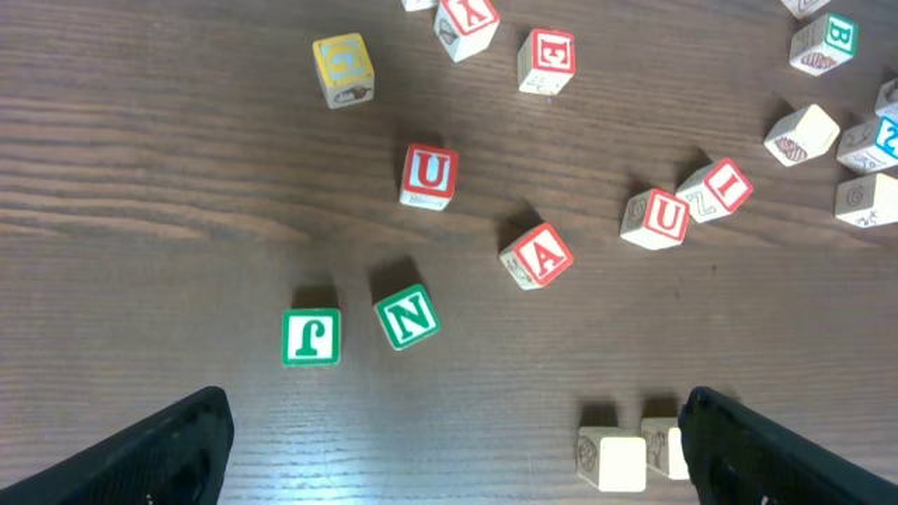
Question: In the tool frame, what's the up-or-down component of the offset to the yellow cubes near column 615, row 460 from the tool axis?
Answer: down 15.8 cm

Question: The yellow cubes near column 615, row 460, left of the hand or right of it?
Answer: right

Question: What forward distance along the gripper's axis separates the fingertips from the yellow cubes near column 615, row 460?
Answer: 11.7 cm

